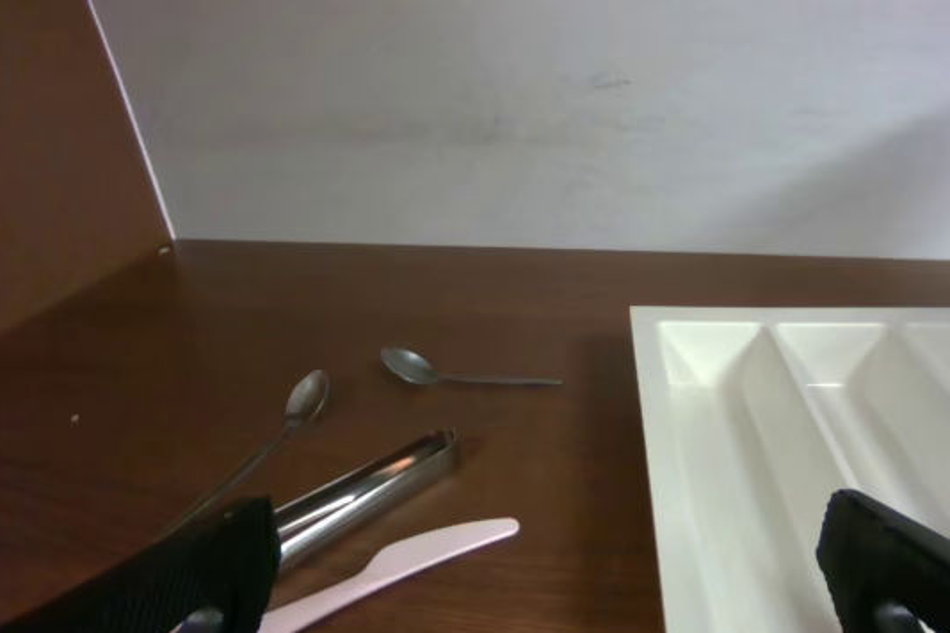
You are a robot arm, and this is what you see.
Before approaching the pale utensil at [438, 544], the arm must first move 5.8 centimeters left and 16.1 centimeters down.
Measured at the fingertips, my distance to the spoon at [402, 361] is 34.4 centimeters.
